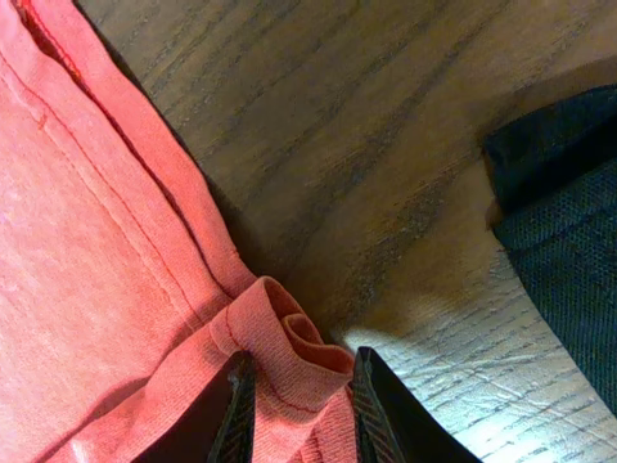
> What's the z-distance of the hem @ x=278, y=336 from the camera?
10.1 cm
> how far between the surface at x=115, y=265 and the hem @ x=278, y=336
5.9 cm
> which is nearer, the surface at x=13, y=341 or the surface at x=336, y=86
the surface at x=336, y=86
